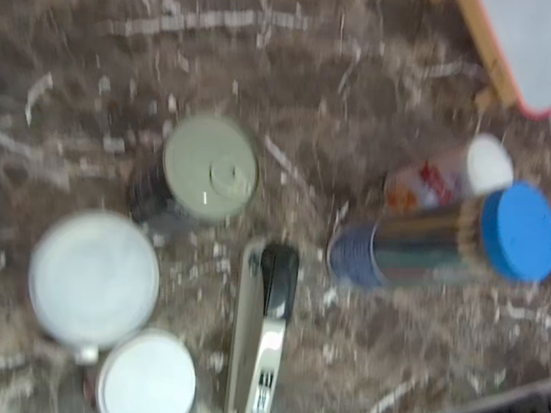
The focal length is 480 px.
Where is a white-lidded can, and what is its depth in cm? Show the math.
Location: (468, 171)
Edge pixels: (385, 191), (508, 157)
Size in pixels = √((508 - 385)² + (191 - 157)²) = 128 px
True size ≈ 12.7 cm
Distance = focal length · true size / size in pixels = 480 · 12.7 / 128 = 47.6 cm
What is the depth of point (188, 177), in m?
0.319
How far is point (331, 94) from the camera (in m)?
0.529
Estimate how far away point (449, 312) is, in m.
0.563
